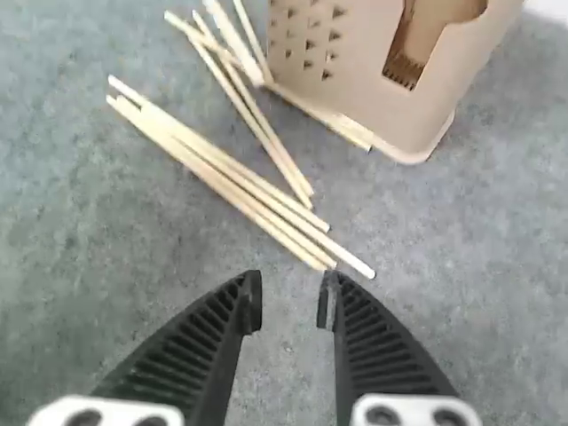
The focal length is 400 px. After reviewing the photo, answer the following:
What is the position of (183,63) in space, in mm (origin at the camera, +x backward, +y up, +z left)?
(-314, 118, 86)

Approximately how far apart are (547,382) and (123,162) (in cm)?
29.2

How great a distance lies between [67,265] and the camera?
0.775 ft

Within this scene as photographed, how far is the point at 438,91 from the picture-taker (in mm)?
228

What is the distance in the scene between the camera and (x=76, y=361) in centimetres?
21.3

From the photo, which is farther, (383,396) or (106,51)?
(106,51)

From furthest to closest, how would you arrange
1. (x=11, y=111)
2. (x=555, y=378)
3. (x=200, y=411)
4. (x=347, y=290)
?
1. (x=11, y=111)
2. (x=555, y=378)
3. (x=347, y=290)
4. (x=200, y=411)

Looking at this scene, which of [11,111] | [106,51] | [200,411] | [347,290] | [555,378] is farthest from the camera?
[106,51]

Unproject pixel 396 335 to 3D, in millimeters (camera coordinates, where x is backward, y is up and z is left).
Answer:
(-101, -31, -26)

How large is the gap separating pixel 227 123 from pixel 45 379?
0.191 meters

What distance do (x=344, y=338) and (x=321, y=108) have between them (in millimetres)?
225

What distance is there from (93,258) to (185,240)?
53 millimetres

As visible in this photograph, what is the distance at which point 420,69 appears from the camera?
230mm

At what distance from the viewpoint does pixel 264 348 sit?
0.224 m

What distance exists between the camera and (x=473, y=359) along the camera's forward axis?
229 millimetres

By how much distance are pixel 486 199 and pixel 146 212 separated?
0.230m

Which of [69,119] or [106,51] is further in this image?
[106,51]

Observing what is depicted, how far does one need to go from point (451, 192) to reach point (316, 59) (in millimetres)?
131

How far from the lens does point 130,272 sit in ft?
0.779

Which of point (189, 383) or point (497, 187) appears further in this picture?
point (497, 187)

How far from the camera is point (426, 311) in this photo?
24.0 cm

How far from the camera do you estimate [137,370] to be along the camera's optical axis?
86 mm

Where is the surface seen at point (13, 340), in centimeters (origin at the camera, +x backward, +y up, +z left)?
(-21.6, -6.9, 15.1)
